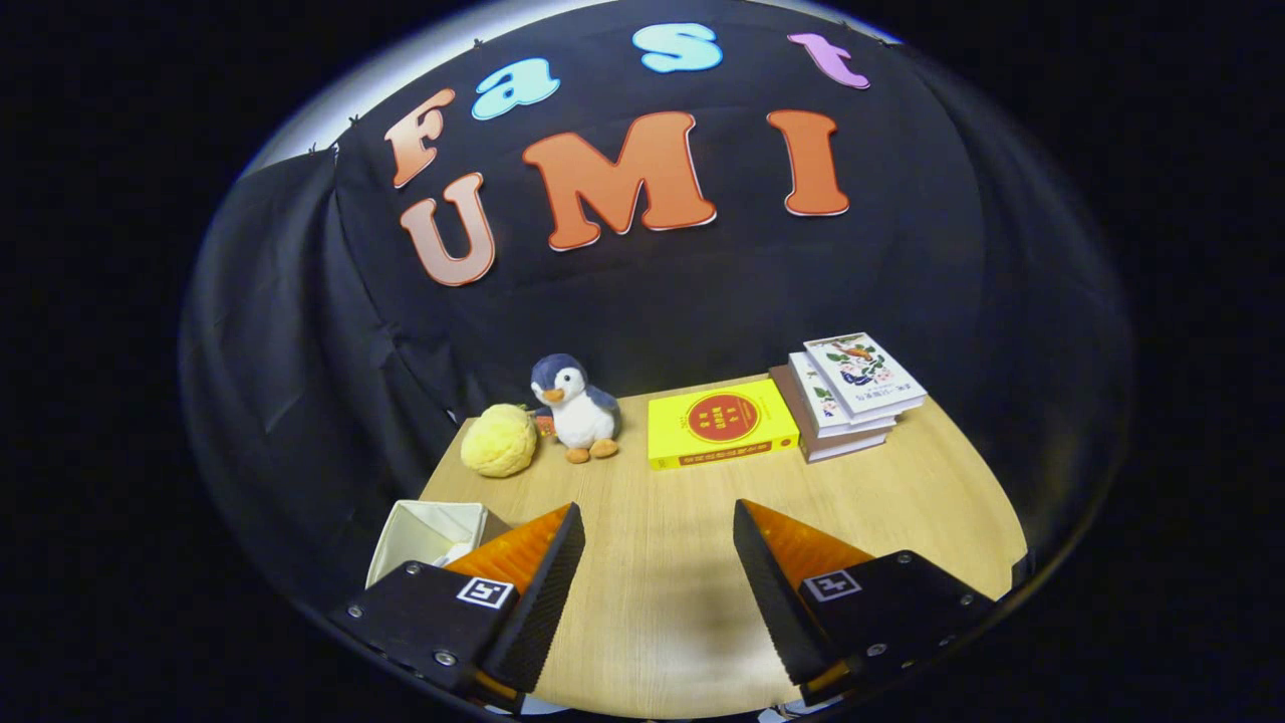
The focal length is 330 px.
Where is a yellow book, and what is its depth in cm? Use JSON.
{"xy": [721, 427], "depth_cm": 55.4}
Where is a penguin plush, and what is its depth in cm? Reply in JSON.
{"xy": [577, 407], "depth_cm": 57.8}
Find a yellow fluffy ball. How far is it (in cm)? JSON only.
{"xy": [499, 440], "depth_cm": 55.9}
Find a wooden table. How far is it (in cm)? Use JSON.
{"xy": [663, 592], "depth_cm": 34.3}
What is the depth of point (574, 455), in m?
0.592
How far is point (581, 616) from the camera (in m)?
0.320
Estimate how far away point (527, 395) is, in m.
0.969
